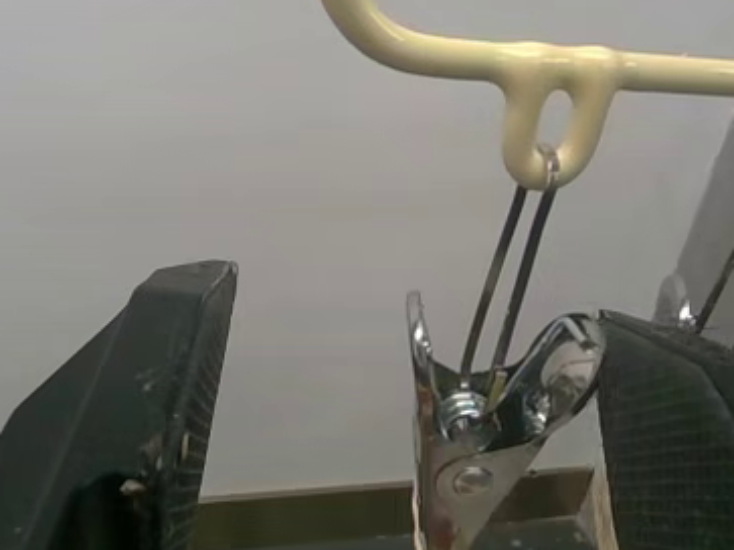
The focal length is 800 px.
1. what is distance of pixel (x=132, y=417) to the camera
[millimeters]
Around 67mm.
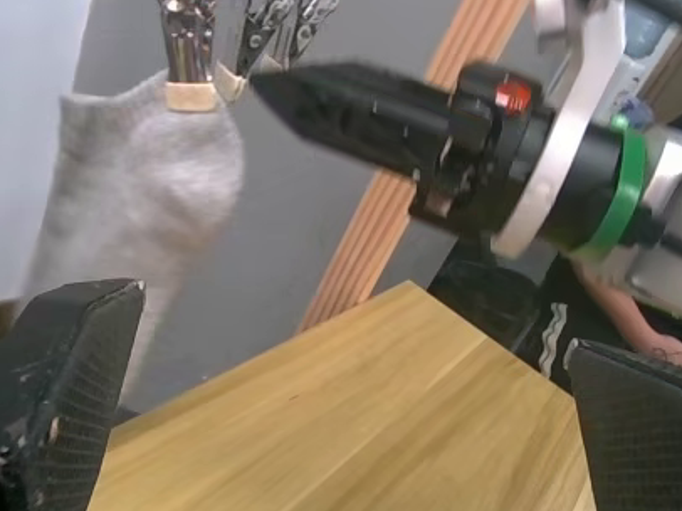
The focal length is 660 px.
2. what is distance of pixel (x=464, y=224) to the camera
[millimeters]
Around 253mm.
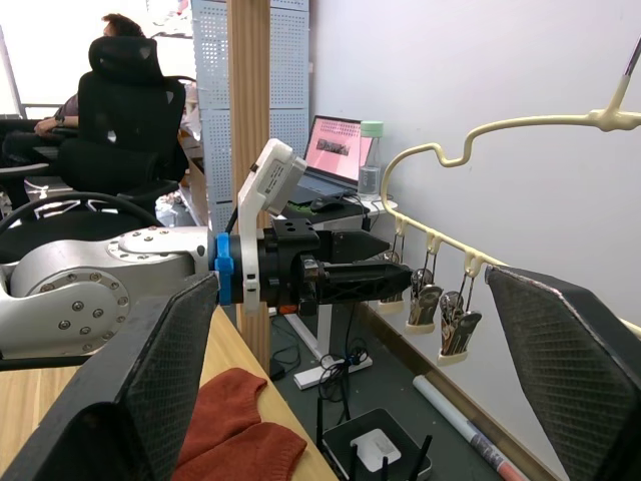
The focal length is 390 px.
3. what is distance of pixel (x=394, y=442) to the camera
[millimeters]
Around 1045mm.
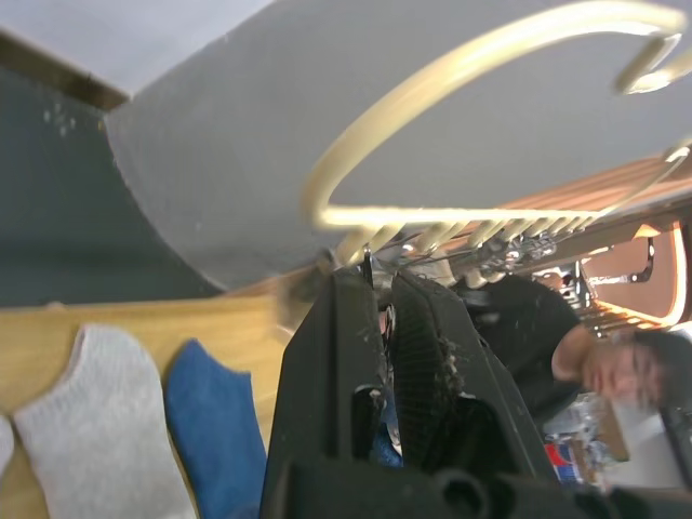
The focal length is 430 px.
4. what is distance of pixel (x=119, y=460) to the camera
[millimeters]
Around 267mm.
